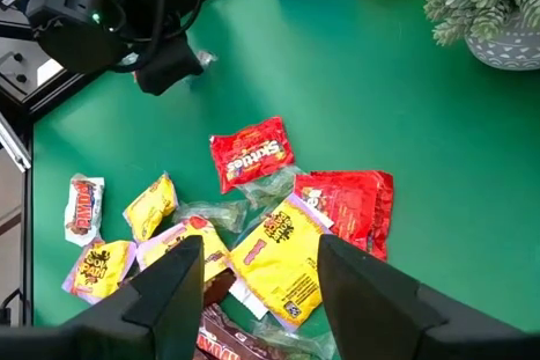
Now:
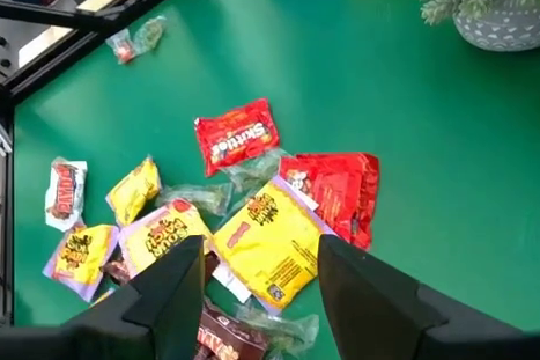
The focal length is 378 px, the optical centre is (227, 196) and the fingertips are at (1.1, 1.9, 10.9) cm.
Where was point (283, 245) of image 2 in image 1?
[299, 263]
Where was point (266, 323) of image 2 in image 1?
[283, 340]
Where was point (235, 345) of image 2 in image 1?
out of view
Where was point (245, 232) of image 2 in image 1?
[262, 249]
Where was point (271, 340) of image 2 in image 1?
[288, 357]
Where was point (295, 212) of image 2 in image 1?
[310, 229]
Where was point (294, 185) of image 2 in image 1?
[309, 203]
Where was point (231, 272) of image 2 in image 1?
[248, 289]
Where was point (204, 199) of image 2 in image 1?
[220, 216]
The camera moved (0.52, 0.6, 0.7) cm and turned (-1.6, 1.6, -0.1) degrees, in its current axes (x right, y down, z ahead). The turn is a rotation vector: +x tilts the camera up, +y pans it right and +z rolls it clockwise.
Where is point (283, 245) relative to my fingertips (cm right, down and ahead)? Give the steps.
Same point in image 1: (299, 263)
Lens distortion: small
Without the rotation = (299, 263) rotated by (1.6, -1.6, 0.1) degrees = (288, 252)
Shift in y = 252 - 245 = 7 px, too small to triangulate
Depth: about 28.9 cm
Right of the camera = (x - centre x) * depth / focal length = (283 - 227) * 28.9 / 378 = 4.3 cm
Down from the camera = (y - centre y) * depth / focal length = (245 - 196) * 28.9 / 378 = 3.7 cm
From the fingertips = (right, down, depth) - fingertips = (4.3, 3.7, 28.9) - (1.1, 1.9, 10.9) = (3.2, 1.8, 18.0) cm
Between the fingers? no
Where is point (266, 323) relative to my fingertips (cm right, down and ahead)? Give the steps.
Same point in image 1: (283, 340)
Lens distortion: small
Without the rotation = (283, 340) rotated by (1.6, -1.6, 0.1) degrees = (272, 328)
Shift in x = 272 - 266 = 6 px, too small to triangulate
Depth: about 28.2 cm
Right of the camera = (x - centre x) * depth / focal length = (266 - 227) * 28.2 / 378 = 2.9 cm
Down from the camera = (y - centre y) * depth / focal length = (323 - 196) * 28.2 / 378 = 9.5 cm
From the fingertips = (right, down, depth) - fingertips = (2.9, 9.5, 28.2) - (1.1, 1.9, 10.9) = (1.8, 7.6, 17.3) cm
Between the fingers? no
